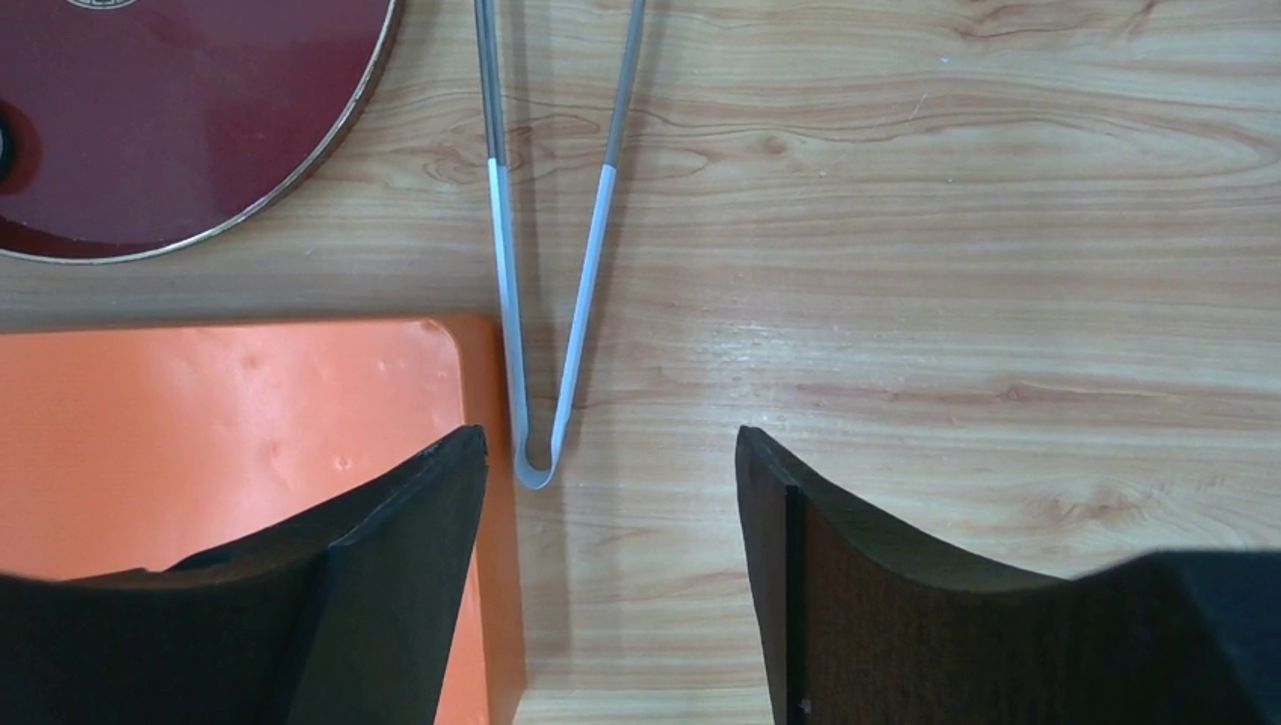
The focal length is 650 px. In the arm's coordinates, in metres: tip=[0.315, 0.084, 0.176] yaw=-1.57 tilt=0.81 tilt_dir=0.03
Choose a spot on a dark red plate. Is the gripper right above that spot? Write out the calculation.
Dark red plate: pixel (180, 101)
Going straight down, the gripper lands at: (636, 382)
Offset right in the picture: about -0.211 m
Offset up in the picture: about 0.131 m
Picture right, in the arm's axes = (cos(yaw), sin(yaw)) = (cos(-1.57), sin(-1.57)) = (0.001, -1.000)
Picture up, in the arm's axes = (-sin(yaw), cos(yaw)) = (1.000, 0.001)
Move = offset right * picture right + offset up * picture up = -0.211 * (0.001, -1.000) + 0.131 * (1.000, 0.001) = (0.131, 0.211) m
New position = tip + move = (0.315, 0.084) + (0.131, 0.211) = (0.446, 0.295) m
Length of the move = sqrt(0.131^2 + 0.211^2) = 0.248 m
Lined up (within 0.02 m)? 0.248 >= 0.02, so no
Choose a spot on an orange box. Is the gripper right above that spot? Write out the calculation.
Orange box: pixel (189, 431)
Going straight down, the gripper lands at: (636, 382)
Offset right in the picture: about -0.167 m
Offset up in the picture: about -0.013 m
Picture right, in the arm's axes = (cos(yaw), sin(yaw)) = (cos(-1.57), sin(-1.57)) = (0.001, -1.000)
Picture up, in the arm's axes = (-sin(yaw), cos(yaw)) = (1.000, 0.001)
Move = offset right * picture right + offset up * picture up = -0.167 * (0.001, -1.000) + (-0.013) * (1.000, 0.001) = (-0.013, 0.167) m
New position = tip + move = (0.315, 0.084) + (-0.013, 0.167) = (0.302, 0.251) m
Length of the move = sqrt((-0.013)^2 + 0.167^2) = 0.168 m
Lined up (within 0.02 m)? 0.168 >= 0.02, so no
